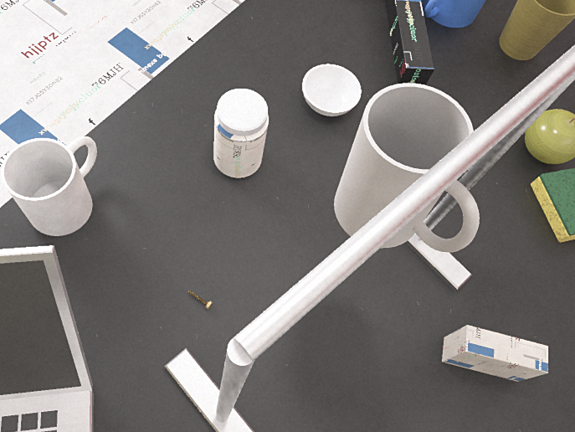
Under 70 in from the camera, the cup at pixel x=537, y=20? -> Yes.
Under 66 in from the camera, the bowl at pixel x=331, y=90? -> Yes.
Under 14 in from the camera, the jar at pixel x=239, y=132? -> No.
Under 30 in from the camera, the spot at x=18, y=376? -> Yes.
